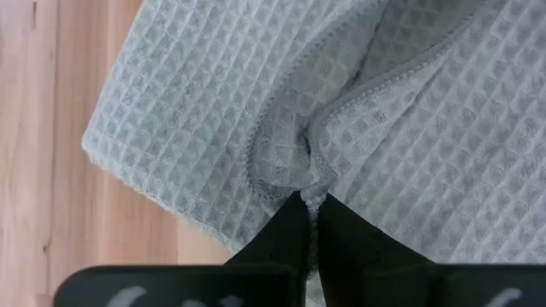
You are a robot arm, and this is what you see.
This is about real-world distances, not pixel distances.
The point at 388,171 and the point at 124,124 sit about 0.11 metres from each other.
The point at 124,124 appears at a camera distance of 0.13 metres.
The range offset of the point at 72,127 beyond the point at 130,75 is 0.03 metres.
